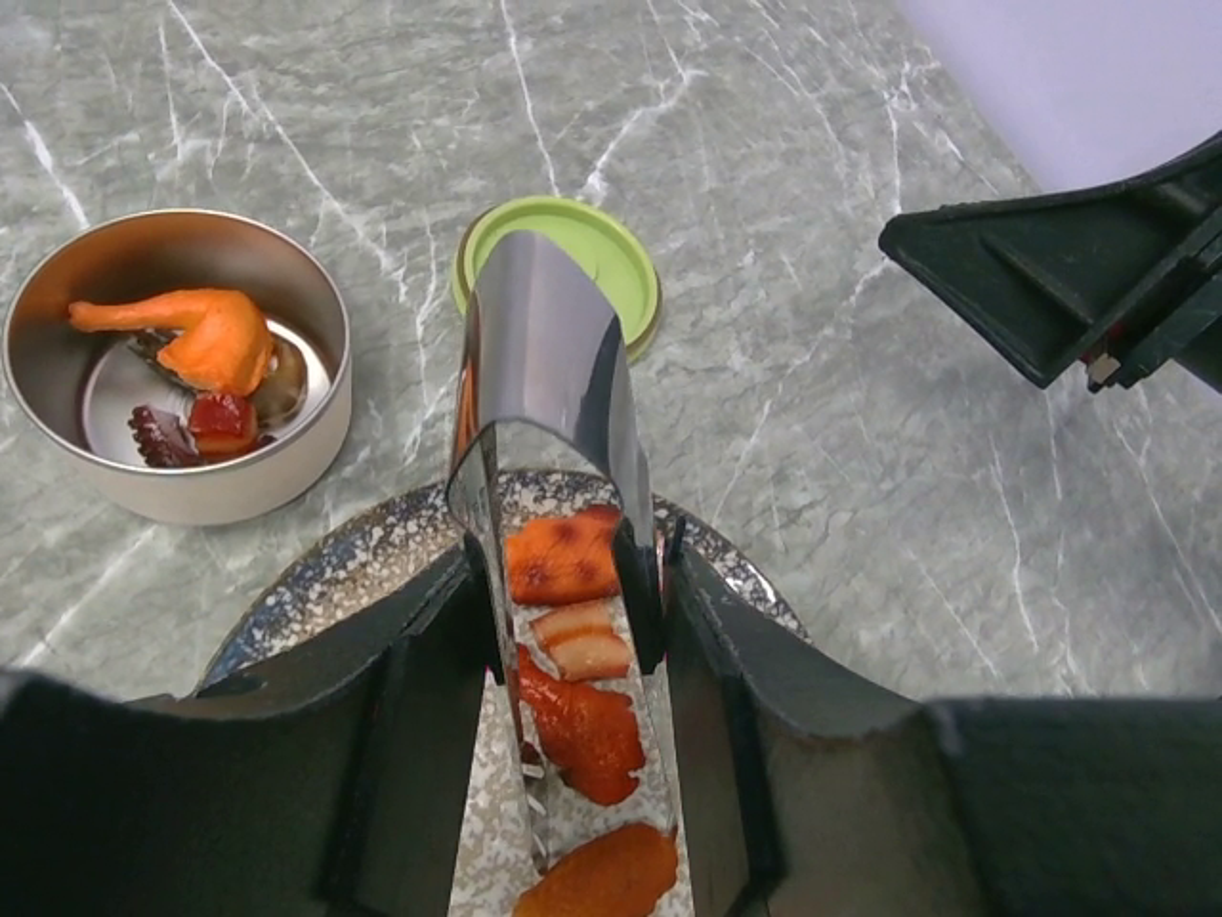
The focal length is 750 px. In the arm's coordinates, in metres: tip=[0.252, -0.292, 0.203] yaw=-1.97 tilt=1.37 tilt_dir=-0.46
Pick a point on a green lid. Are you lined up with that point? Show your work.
Green lid: pixel (596, 239)
Spot straight below the gripper: (457, 704)
Offset right in the picture ≈ 0.048 m
Offset up in the picture ≈ 0.252 m
Picture right, in the arm's axes = (cos(yaw), sin(yaw)) = (cos(-1.97), sin(-1.97)) = (-0.389, -0.921)
Picture up, in the arm's axes = (-sin(yaw), cos(yaw)) = (0.921, -0.389)
Move = offset right × picture right + offset up × picture up = 0.048 × (-0.389, -0.921) + 0.252 × (0.921, -0.389) = (0.213, -0.142) m
Goal = tip + move = (0.252, -0.292) + (0.213, -0.142) = (0.465, -0.434) m
Length of the move = √(0.213² + (-0.142)²) = 0.256 m
Lined up (within 0.02 m)? 0.256 ≥ 0.02, so no
